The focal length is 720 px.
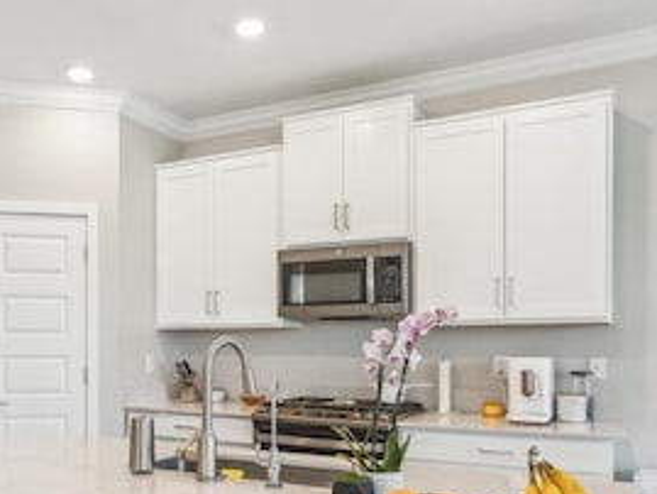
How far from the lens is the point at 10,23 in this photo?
3.27 m

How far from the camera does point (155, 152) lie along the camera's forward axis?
4634 mm

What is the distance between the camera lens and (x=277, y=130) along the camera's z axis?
4683 mm

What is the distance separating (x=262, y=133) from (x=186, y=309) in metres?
1.24

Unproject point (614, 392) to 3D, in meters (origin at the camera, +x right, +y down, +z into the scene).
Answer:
(1.36, 0.74, 3.78)

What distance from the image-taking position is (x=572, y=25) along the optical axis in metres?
3.77

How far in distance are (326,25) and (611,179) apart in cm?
152

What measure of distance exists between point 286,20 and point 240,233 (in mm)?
1289

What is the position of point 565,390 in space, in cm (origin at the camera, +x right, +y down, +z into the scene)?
(115, 74, 382)

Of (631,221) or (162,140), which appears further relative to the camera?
(162,140)

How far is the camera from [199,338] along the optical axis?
15.4ft

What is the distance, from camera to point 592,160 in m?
3.68

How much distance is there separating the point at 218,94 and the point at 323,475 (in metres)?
2.32

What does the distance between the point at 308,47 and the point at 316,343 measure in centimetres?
167

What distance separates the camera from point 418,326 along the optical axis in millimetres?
1480

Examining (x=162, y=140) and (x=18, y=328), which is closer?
(x=18, y=328)

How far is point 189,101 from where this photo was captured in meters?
4.49

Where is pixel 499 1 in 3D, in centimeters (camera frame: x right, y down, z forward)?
(69, -103, 346)

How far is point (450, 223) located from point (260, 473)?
1592mm

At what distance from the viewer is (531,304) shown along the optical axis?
12.2 ft
